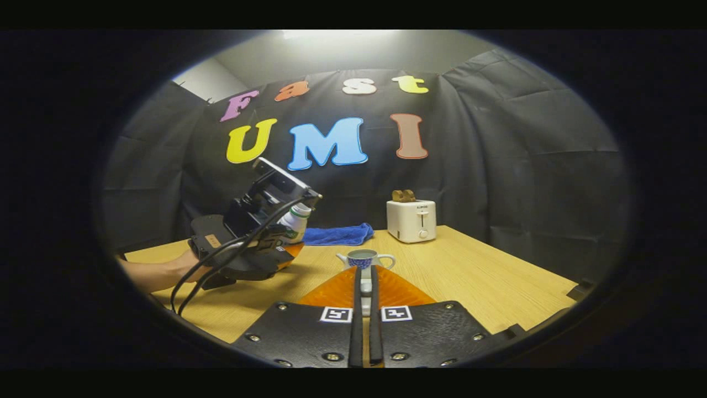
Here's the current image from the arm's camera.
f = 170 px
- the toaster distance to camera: 53cm
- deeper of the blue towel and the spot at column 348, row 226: the spot at column 348, row 226
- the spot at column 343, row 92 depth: 66cm
